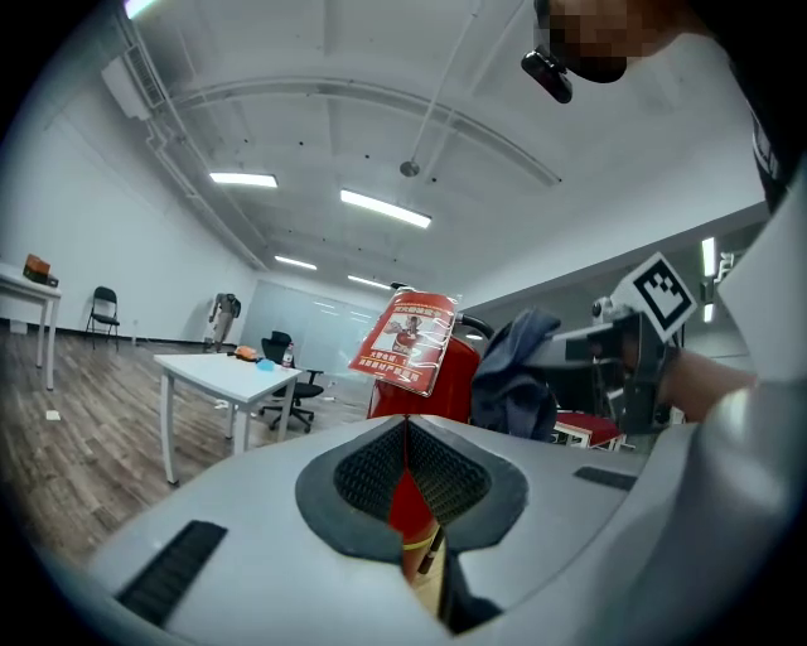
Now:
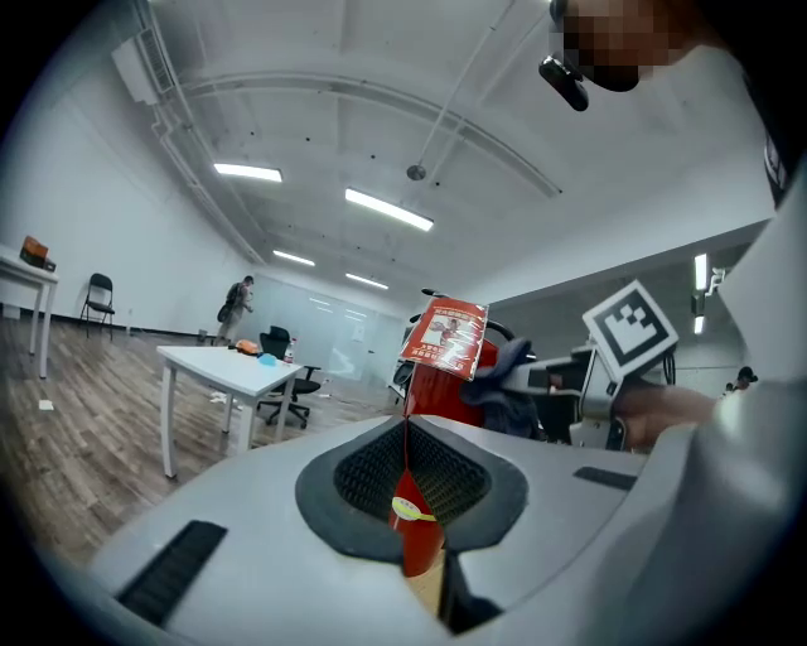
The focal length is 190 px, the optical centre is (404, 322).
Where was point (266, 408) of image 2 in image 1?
[270, 413]
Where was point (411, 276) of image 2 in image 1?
[414, 276]
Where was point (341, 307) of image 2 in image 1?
[344, 309]
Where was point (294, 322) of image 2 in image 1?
[298, 326]
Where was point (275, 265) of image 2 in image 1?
[278, 271]
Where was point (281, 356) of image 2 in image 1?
[280, 361]
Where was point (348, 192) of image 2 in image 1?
[343, 193]
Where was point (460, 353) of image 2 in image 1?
[417, 360]
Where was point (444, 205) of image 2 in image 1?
[441, 200]
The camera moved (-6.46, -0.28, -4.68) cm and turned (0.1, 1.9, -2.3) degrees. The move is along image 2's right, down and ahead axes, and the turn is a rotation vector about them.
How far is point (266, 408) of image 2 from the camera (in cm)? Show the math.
In image 1: (270, 413)
Lens distortion: too large to triangulate
Estimated depth ≈ 197.1 cm
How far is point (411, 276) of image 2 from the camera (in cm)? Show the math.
In image 1: (414, 276)
Lens distortion: small
With the camera's turn undone = (414, 276) rotated by (-0.1, -1.9, 2.3) degrees = (410, 277)
Shift in x = 410 - 411 = -1 px, too small to triangulate
Estimated depth ≈ 611.6 cm
